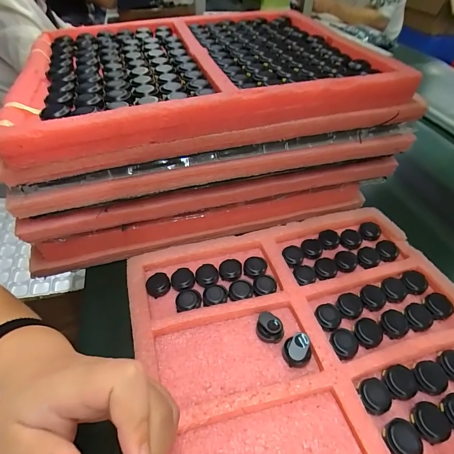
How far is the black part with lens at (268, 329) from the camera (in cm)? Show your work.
Endpoints: (270, 312), (270, 343)
True span ≈ 3.4 cm
Span in the image = 343 − 312 = 31 px
Focal length ≈ 300 px
Depth = focal length × true span ÷ span in the image = 300 × 3.4 ÷ 31 = 32.9 cm
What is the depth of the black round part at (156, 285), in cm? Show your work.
Endpoints: (156, 272), (156, 298)
True span ≈ 3.3 cm
Span in the image = 298 − 272 = 26 px
Depth = focal length × true span ÷ span in the image = 300 × 3.3 ÷ 26 = 38.1 cm
